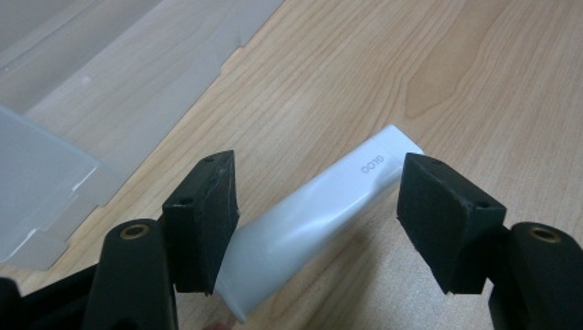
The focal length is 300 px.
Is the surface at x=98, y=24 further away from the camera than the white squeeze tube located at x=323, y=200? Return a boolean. true
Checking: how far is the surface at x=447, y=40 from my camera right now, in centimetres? 17.3 cm
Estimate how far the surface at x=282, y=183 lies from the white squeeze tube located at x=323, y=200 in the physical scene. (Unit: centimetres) 2.9 cm
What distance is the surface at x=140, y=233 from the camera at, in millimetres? 67 mm
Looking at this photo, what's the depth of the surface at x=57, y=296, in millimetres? 60 mm
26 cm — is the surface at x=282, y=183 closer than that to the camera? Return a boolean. true
